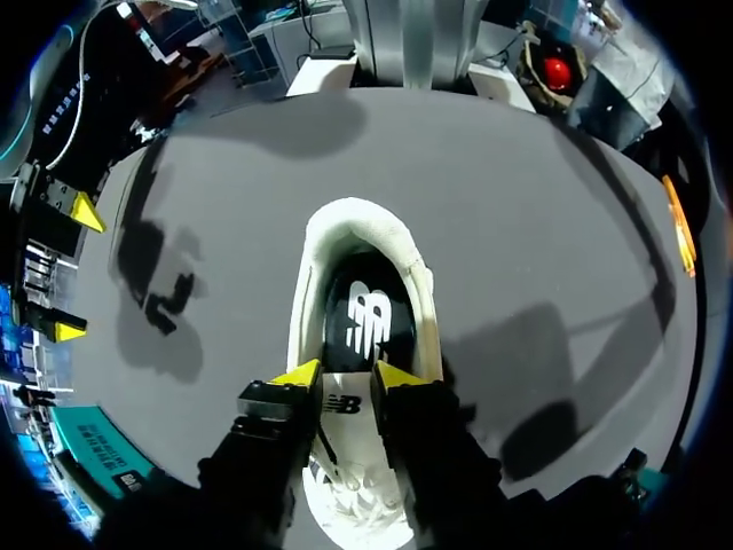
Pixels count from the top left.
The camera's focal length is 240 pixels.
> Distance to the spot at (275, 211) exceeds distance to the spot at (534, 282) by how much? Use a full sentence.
Taking the spot at (534, 282) as the reference, the spot at (275, 211) is farther away by 5.2 centimetres.
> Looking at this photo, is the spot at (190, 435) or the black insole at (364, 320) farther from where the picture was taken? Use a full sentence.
As for the spot at (190, 435) and the black insole at (364, 320), the farther away is the spot at (190, 435).
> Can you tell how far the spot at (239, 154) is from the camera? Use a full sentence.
The distance from the camera to the spot at (239, 154) is 27.3 centimetres.
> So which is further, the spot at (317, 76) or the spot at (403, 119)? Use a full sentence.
Given the spot at (317, 76) and the spot at (403, 119), the farther one from the lens is the spot at (317, 76).
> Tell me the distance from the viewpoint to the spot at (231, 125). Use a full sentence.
The camera sees the spot at (231, 125) at a depth of 29.6 centimetres.
